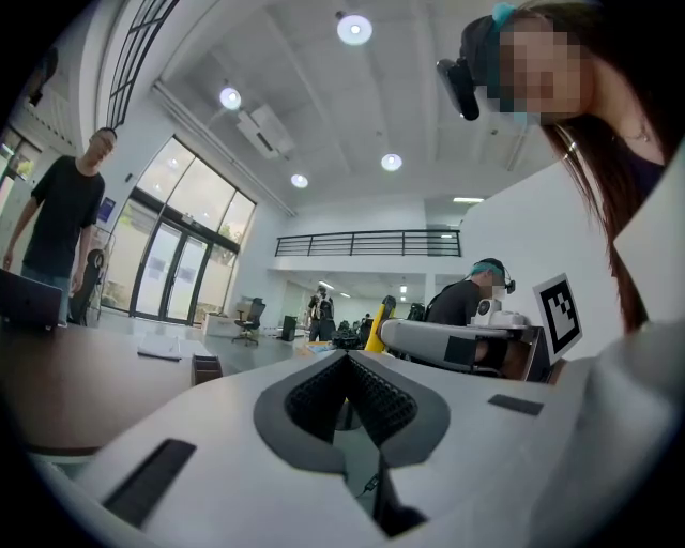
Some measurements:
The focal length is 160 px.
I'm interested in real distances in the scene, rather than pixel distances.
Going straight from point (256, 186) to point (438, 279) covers 5.92 meters.
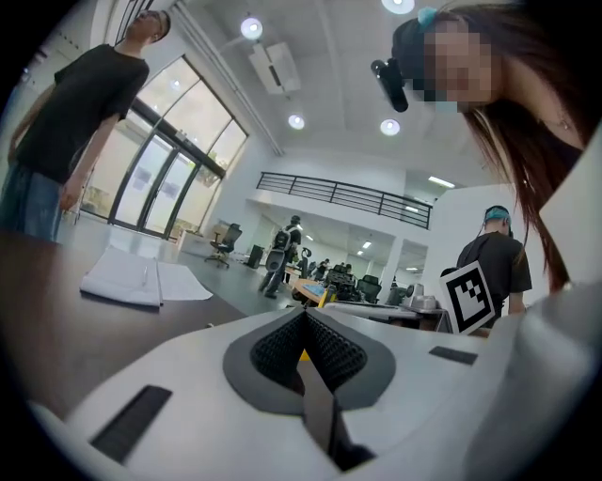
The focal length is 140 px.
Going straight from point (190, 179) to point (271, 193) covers 2.45 meters.
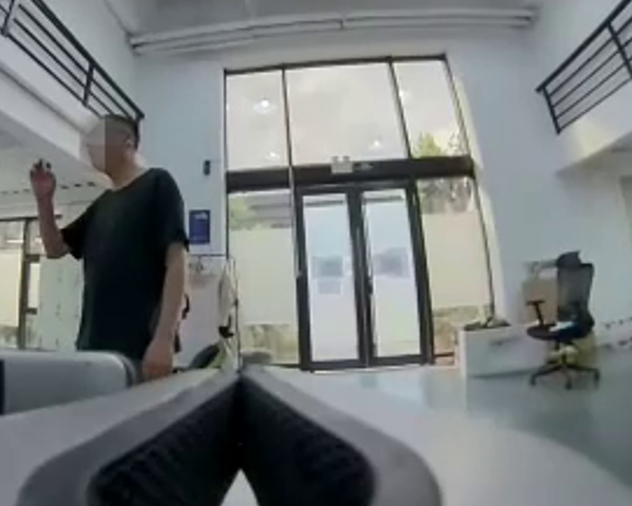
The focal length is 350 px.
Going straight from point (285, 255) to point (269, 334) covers 0.93 meters.
